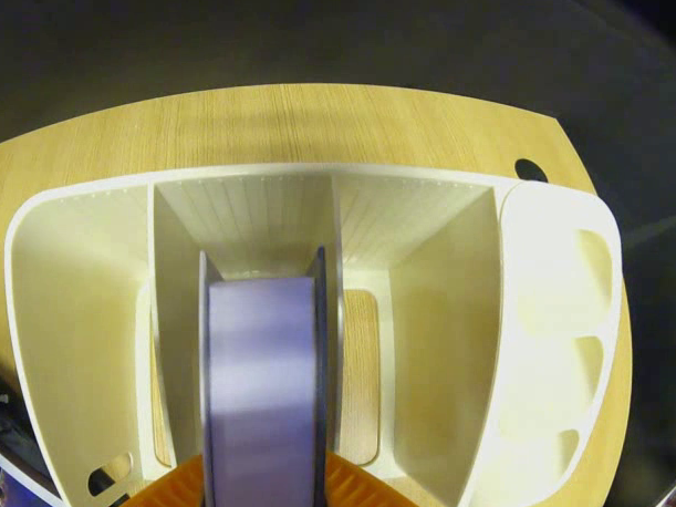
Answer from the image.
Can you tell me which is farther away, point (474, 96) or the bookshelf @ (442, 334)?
point (474, 96)

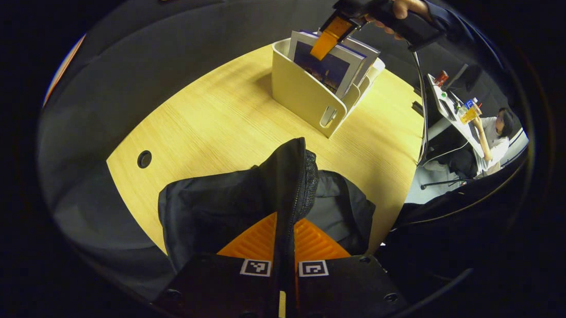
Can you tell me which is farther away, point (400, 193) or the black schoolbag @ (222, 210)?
point (400, 193)

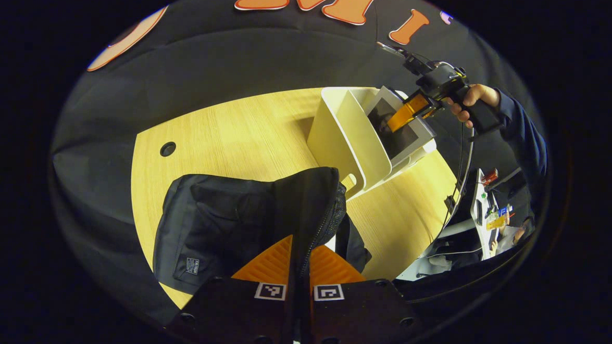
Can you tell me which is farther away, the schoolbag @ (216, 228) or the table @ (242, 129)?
table

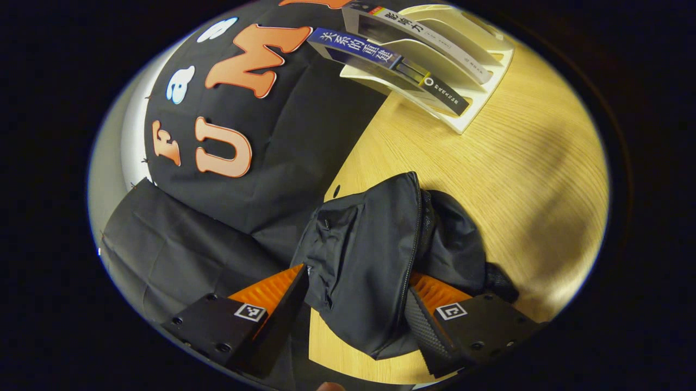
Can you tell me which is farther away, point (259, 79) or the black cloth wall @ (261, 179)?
black cloth wall @ (261, 179)

